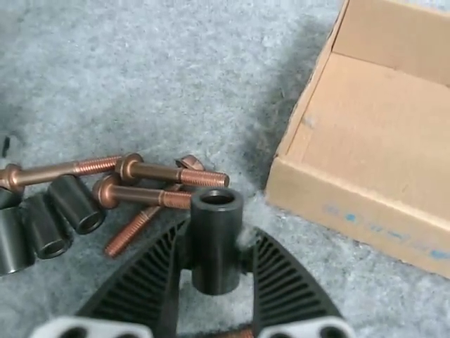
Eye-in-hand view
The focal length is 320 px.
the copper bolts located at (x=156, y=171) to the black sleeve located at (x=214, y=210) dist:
9.0 cm.
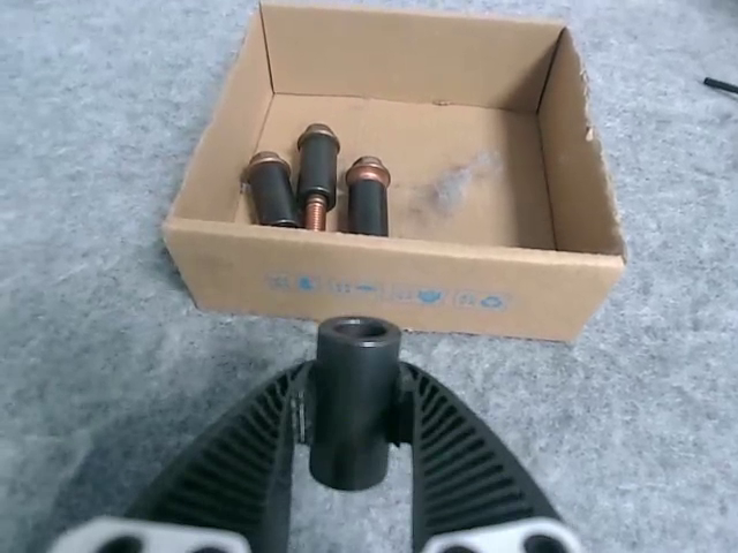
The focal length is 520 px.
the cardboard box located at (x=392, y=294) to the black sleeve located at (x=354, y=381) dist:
7.5 cm.
